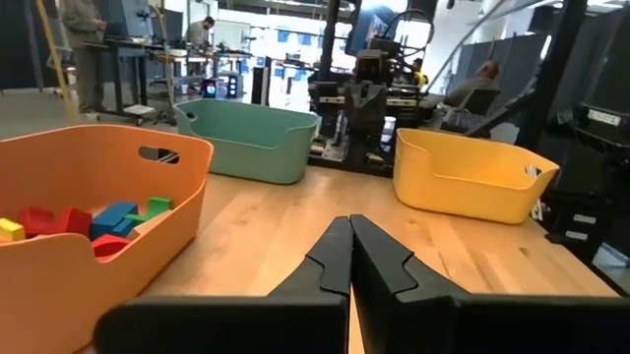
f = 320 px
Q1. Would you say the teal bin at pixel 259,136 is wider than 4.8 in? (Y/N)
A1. Y

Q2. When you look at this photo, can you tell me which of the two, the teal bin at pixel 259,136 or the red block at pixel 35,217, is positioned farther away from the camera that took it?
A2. The teal bin

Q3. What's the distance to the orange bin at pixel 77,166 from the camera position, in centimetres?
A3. 40.3 cm

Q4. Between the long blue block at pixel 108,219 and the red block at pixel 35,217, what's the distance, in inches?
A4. 2.6 in

